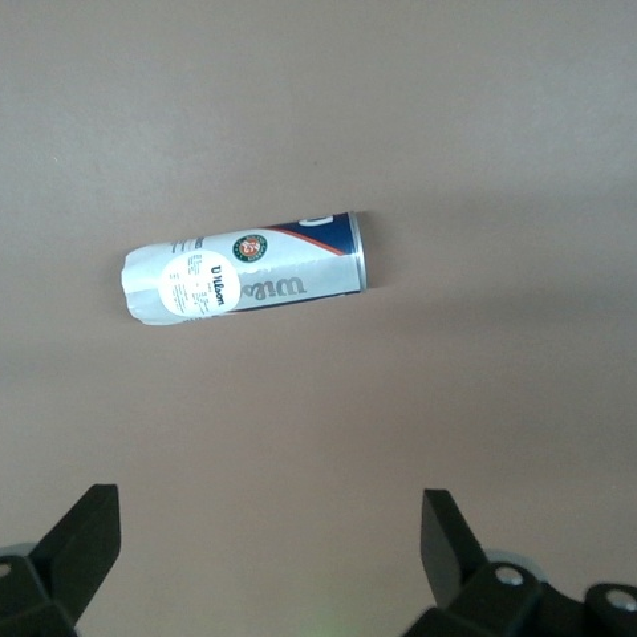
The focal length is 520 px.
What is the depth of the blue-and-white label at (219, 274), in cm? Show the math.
Actual size ≈ 21.1 cm
Opposite edges: (123, 291), (362, 251)
Size in the image = √((362 - 123)² + (291 - 251)²) = 242 px
Distance from the camera = focal length × actual size / size in the image = 520 × 21.1 / 242 = 45.3 cm
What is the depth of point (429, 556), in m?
0.144
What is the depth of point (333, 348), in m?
0.532
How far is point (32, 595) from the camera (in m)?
0.095
